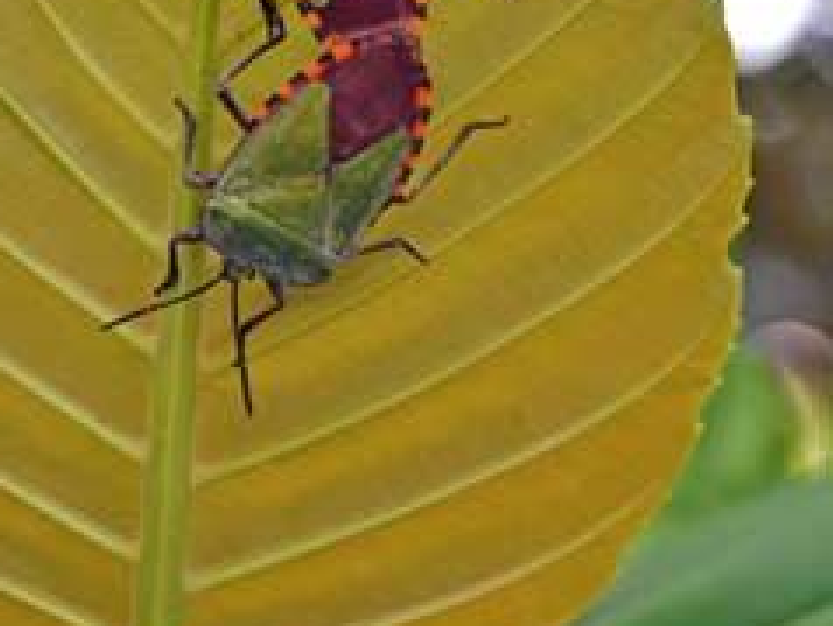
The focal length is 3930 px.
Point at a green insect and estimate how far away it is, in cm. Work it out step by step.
Location: (292, 208)
Edges: (106, 326), (505, 120)
Size in the image = √((505 - 106)² + (326 - 120)²) = 449 px
Real size ≈ 4.8 cm
Depth = focal length · real size / size in the image = 3930 · 4.8 / 449 = 42.0 cm
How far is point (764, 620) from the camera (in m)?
0.581
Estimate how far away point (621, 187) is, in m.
0.421
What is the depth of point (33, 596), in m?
0.428
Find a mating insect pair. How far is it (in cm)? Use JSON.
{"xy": [355, 71], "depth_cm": 41.9}
